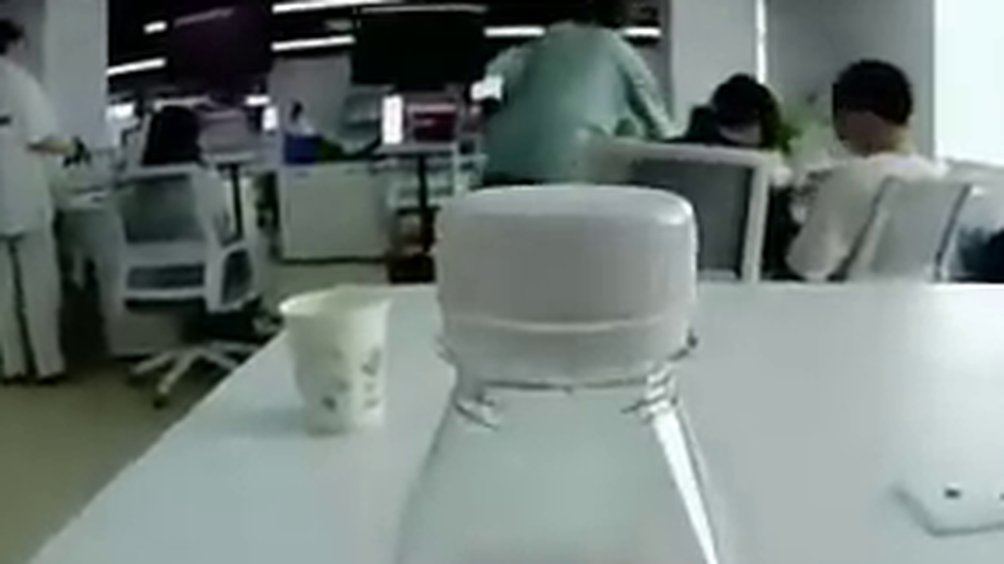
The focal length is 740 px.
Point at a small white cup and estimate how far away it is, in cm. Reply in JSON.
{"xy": [334, 327], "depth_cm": 44.2}
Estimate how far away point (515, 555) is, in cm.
8.6
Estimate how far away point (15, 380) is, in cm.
283.6
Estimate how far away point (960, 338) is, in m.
0.650
